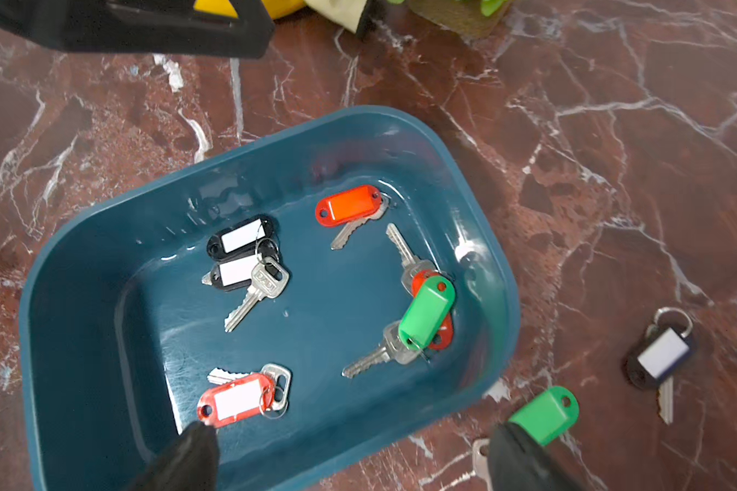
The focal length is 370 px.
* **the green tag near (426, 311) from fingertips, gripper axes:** 4.7 cm right; 6.4 cm down; 12.9 cm forward.
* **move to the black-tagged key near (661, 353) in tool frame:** 19.3 cm right; 8.1 cm down; 11.2 cm forward.
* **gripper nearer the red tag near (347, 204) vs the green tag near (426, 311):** The green tag.
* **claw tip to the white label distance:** 15.8 cm.
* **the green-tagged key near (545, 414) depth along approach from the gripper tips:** 9.1 cm.
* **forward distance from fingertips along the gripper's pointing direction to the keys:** 14.5 cm.
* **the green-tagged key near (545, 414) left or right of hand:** Right.
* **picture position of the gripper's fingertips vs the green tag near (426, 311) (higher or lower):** Lower.
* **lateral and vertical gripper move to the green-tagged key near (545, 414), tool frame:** 11.7 cm right; 10.8 cm down.
